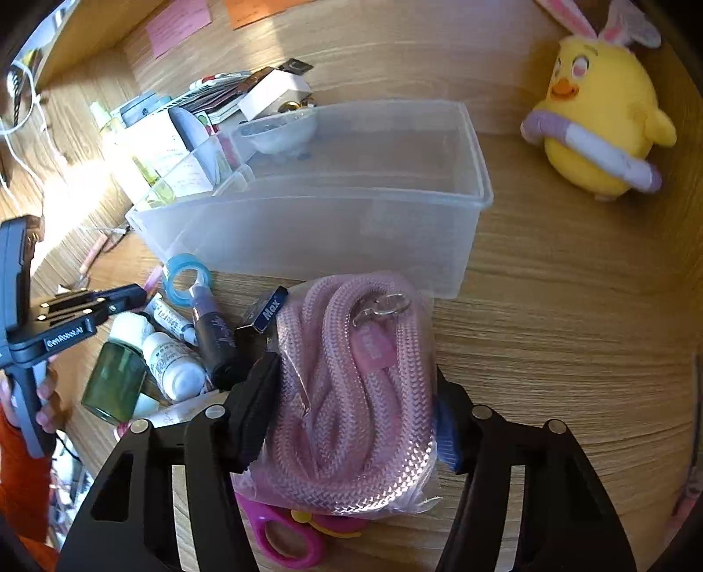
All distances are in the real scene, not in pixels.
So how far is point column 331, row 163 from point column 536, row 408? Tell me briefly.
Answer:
About 27.8 cm.
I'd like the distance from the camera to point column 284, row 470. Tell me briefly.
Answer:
That's 7.7 cm.
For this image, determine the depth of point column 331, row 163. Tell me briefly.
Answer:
That's 26.5 cm.
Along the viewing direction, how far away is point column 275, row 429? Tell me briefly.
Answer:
Roughly 8.5 cm.
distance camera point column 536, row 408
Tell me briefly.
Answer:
10.3 cm, roughly.
